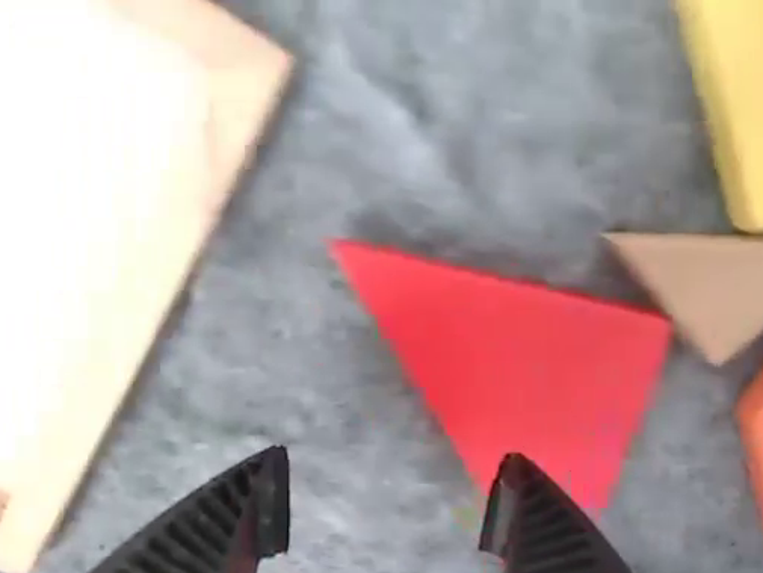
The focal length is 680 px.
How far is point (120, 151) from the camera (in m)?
0.129
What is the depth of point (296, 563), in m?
0.157
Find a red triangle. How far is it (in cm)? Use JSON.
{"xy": [518, 365], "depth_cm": 13.7}
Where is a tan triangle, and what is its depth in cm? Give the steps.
Position in the image: (722, 289)
Edges: (705, 355), (708, 234)
Apparent span = sqrt((708 - 705)**2 + (355 - 234)**2) = 121 px
Physical span ~ 2.3 cm
Depth = focal length * physical span / apparent span = 680 * 2.3 / 121 = 12.9 cm
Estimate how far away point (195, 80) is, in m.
0.125
